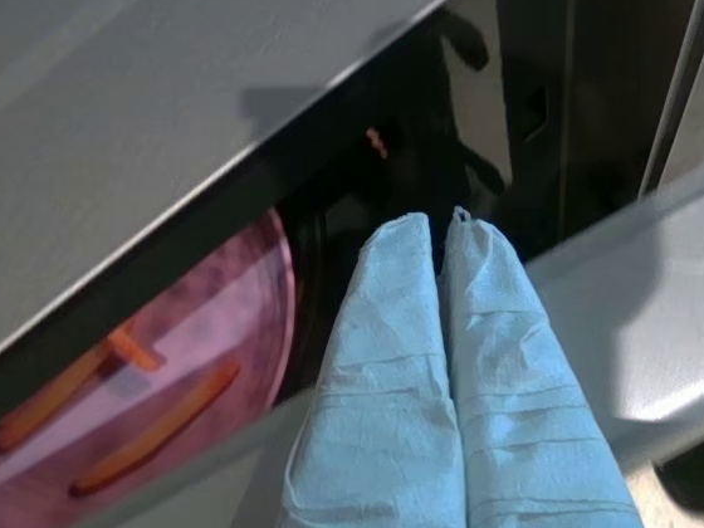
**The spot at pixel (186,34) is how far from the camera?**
0.137 metres

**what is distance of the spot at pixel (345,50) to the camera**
0.128 metres

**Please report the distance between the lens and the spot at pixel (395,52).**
0.129 metres

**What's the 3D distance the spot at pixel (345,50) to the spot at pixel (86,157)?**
0.047 metres

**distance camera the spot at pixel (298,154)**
0.134 metres

